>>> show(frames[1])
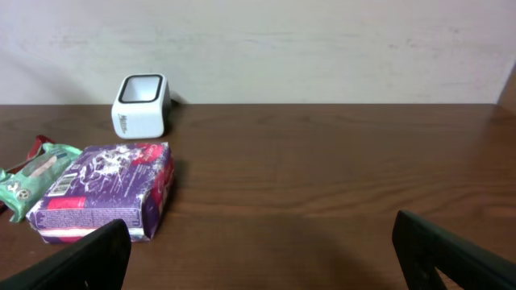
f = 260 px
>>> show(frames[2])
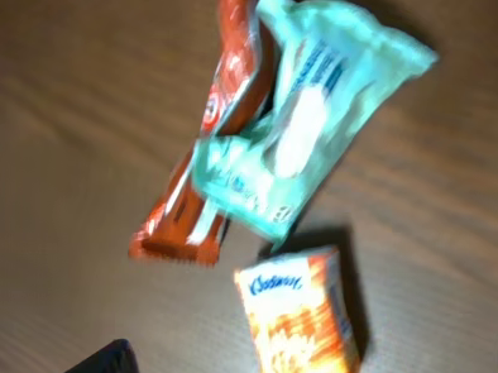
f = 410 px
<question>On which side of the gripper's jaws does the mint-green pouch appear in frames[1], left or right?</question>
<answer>Left</answer>
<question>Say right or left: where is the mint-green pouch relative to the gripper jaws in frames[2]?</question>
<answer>Right</answer>
